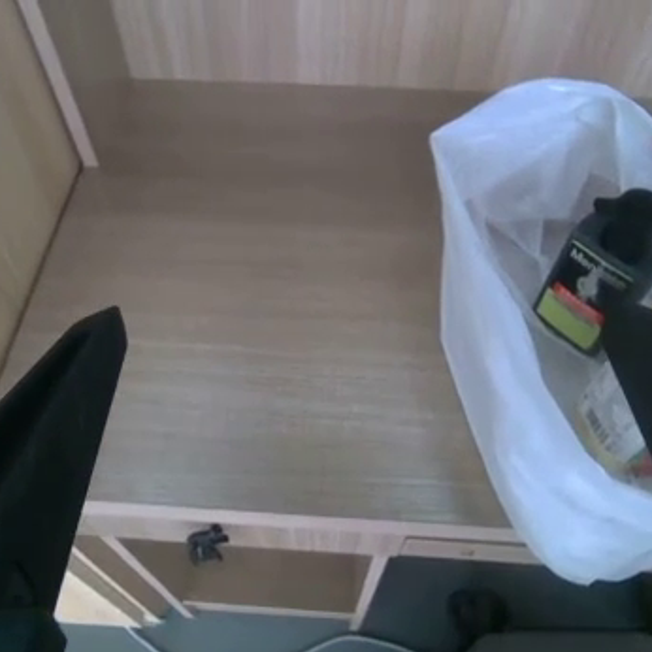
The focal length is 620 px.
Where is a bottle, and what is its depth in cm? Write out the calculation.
Location: (611, 264)
Endpoints: (569, 236), (644, 292)
Apparent size = sqrt((644 - 569)^2 + (292 - 236)^2) = 94 px
Real size: about 6.1 cm
Distance = focal length * real size / apparent size = 620 * 6.1 / 94 = 40.2 cm
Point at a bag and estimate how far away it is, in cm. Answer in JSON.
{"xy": [556, 144], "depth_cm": 48.6}
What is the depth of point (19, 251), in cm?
48.8
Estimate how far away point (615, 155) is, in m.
0.47
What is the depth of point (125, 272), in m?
0.51
